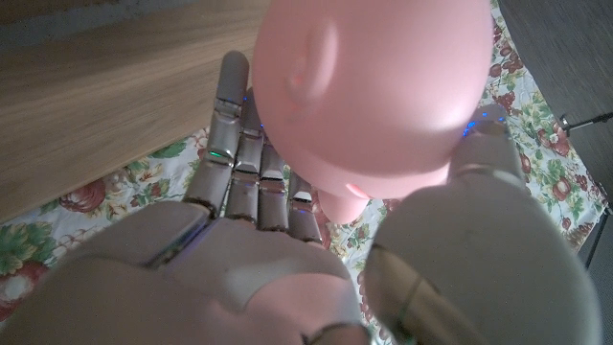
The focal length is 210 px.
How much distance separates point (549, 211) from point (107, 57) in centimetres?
106.2

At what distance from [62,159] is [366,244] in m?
0.523

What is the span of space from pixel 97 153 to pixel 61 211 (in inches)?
5.08

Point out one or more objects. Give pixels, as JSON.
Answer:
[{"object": "piggy bank", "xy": [373, 86]}]

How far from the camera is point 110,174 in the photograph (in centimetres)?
37.6

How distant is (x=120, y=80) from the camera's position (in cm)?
23.7

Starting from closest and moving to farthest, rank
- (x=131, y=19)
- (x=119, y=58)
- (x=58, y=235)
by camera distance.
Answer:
(x=131, y=19) < (x=119, y=58) < (x=58, y=235)

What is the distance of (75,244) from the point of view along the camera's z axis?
345 mm

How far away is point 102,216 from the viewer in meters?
0.362

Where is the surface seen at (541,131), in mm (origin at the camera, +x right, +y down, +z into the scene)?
(797, -154, 737)

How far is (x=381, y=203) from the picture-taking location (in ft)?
1.701

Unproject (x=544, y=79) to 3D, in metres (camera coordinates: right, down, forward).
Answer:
(1.564, -0.623, 1.431)

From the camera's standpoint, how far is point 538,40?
1.366 m

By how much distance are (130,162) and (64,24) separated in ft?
0.847

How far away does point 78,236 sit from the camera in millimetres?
348

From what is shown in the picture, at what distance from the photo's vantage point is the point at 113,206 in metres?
0.369

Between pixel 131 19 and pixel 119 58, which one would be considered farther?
pixel 119 58

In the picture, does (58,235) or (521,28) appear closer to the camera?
(58,235)
